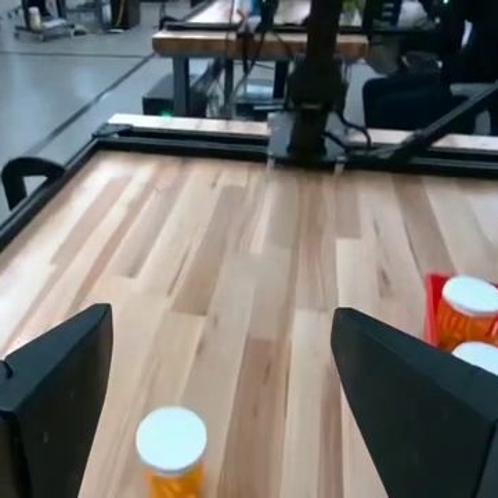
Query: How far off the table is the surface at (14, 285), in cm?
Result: 0.0
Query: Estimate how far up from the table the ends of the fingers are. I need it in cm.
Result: 24.5
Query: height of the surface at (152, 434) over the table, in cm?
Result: 6.6
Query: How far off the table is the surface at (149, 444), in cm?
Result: 6.5
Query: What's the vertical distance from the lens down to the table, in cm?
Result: 32.5
